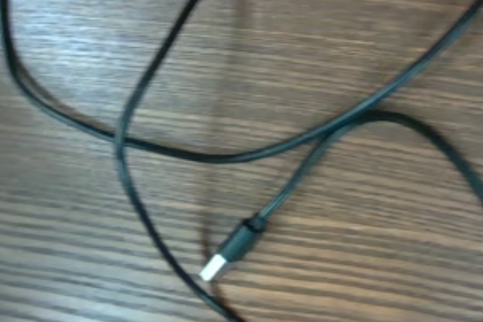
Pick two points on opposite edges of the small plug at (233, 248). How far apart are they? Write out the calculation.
Real size ~ 3.2 cm
Opposite edges: (205, 280), (262, 217)
Size in pixels = sqrt((262 - 205)**2 + (280 - 217)**2) = 85 px
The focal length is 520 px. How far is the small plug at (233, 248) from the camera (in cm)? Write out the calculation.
Depth = focal length * real size / size in pixels = 520 * 3.2 / 85 = 19.6 cm
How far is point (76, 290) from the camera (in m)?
0.231
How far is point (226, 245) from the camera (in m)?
0.195
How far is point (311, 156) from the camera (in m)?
0.190
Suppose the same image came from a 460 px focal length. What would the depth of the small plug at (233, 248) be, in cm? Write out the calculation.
Depth = focal length * real size / size in pixels = 460 * 3.2 / 85 = 17.3 cm
